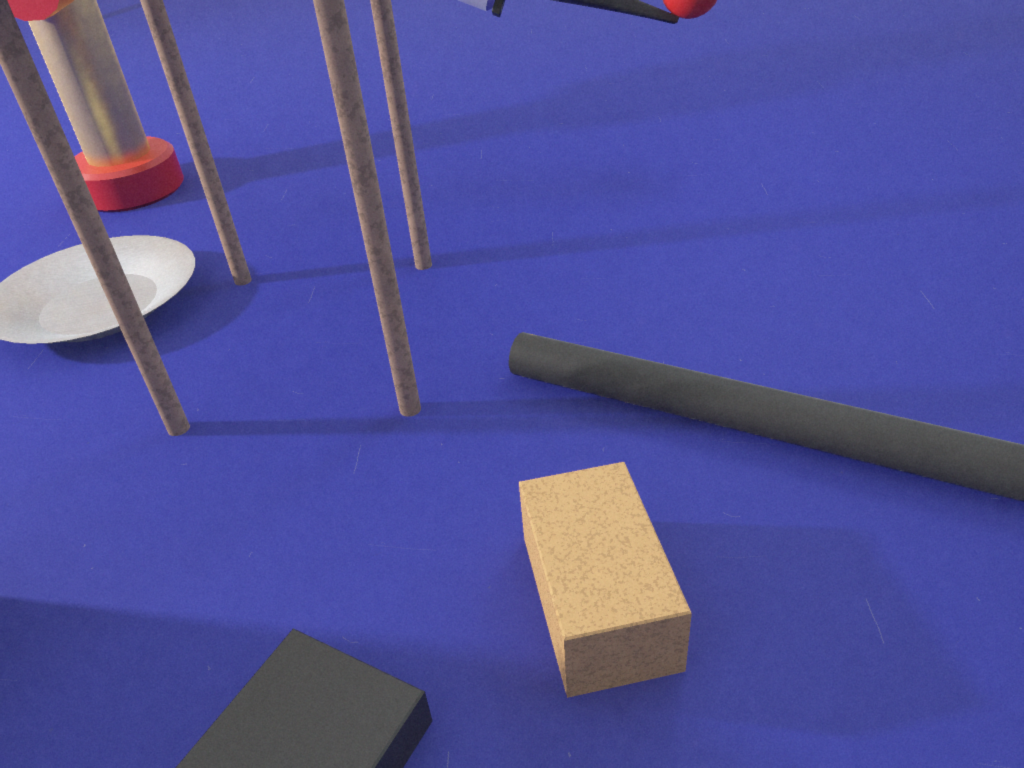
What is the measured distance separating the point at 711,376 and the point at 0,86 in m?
1.042

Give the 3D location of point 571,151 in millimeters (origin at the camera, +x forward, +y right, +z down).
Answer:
(719, 53, -209)

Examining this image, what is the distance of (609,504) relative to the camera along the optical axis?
1.082 ft

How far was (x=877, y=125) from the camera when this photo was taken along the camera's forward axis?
714 millimetres

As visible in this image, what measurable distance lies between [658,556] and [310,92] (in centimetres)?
77.5

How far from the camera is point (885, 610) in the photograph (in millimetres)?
325

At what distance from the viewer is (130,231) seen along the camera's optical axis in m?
0.657

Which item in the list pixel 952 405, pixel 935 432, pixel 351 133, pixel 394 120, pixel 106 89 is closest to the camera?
pixel 351 133

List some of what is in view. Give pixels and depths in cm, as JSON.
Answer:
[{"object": "box", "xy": [603, 580], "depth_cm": 30.0}]

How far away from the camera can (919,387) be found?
1.415 feet

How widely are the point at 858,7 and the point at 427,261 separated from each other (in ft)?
2.533

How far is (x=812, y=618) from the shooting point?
325 millimetres

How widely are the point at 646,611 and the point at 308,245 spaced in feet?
1.406

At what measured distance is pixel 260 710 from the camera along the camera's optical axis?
0.287 m

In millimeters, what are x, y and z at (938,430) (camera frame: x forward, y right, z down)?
(368, 196, 21)

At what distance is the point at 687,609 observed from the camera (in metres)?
0.287

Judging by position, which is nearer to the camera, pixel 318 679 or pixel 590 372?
pixel 318 679

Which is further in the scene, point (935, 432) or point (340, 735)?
point (935, 432)
